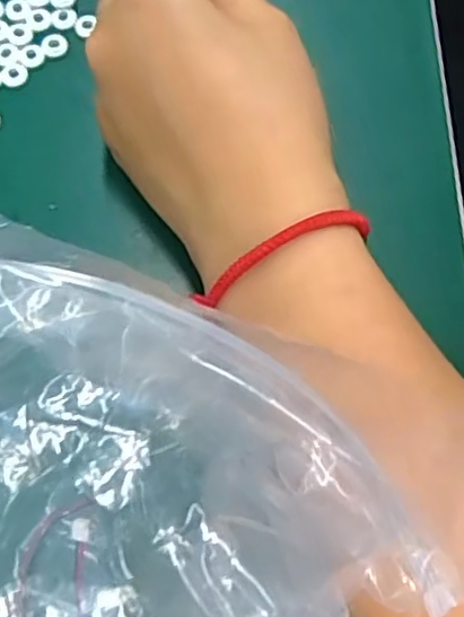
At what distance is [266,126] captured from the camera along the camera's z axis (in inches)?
8.52

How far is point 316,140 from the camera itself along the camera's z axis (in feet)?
0.717

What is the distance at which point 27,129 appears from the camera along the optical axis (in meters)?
0.282

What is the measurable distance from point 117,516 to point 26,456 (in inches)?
1.49

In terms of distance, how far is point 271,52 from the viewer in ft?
0.739

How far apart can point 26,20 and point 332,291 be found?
0.188 metres

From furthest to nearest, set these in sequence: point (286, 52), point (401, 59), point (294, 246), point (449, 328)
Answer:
point (401, 59) > point (449, 328) > point (286, 52) > point (294, 246)

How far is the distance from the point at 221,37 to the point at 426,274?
0.124m

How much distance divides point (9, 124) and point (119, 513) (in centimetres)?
16.2

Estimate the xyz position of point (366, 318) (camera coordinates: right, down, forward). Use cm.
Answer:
(3.9, 0.3, 19.9)

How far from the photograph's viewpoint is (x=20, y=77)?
286 millimetres

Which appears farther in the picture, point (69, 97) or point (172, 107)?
point (69, 97)

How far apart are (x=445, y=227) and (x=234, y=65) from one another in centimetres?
11.9

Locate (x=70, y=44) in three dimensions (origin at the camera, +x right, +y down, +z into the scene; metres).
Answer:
(-0.068, -0.111, 0.291)

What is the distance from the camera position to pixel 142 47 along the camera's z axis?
0.223 m

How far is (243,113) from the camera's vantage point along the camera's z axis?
0.712 feet

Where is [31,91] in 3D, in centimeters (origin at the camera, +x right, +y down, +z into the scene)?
(-8.3, -8.9, 28.6)

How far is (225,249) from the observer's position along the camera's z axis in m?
0.214

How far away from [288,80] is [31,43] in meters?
0.128

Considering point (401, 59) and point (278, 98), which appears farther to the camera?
point (401, 59)

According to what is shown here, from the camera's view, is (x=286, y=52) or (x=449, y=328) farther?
(x=449, y=328)

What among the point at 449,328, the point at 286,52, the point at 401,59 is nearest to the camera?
the point at 286,52

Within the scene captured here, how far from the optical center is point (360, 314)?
0.199 metres
